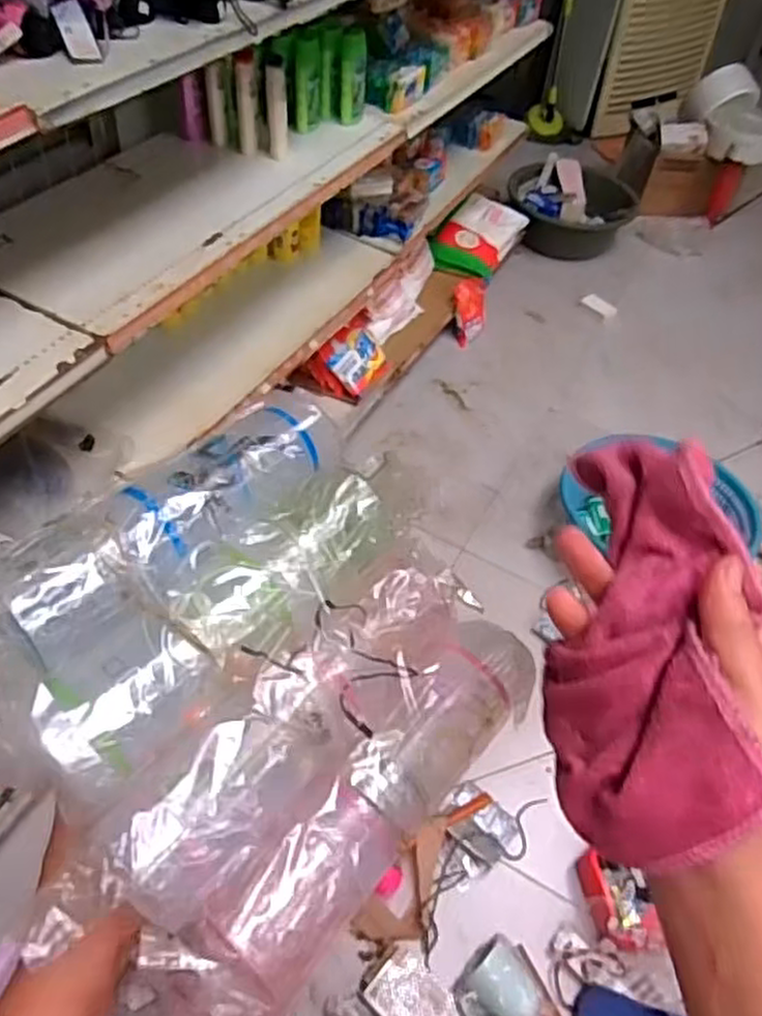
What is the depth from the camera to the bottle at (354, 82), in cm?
149.8
